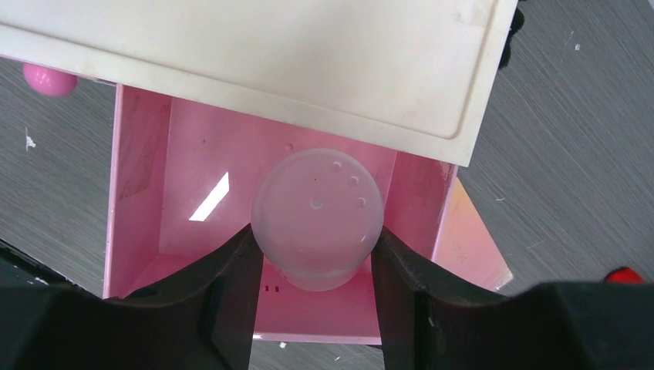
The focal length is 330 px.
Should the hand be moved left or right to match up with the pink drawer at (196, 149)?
Left
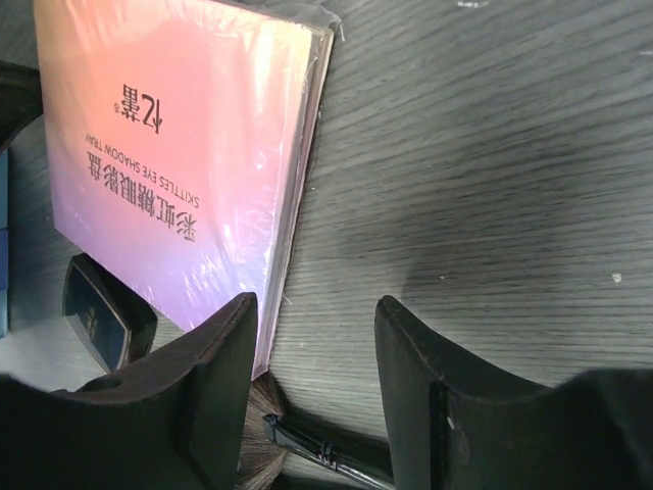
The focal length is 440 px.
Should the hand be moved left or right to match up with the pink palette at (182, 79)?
Left
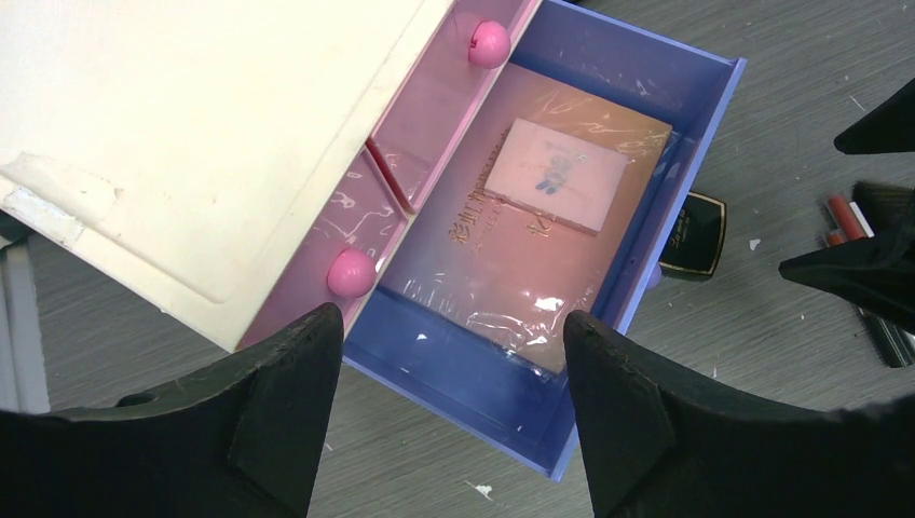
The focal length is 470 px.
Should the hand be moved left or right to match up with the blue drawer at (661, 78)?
Right
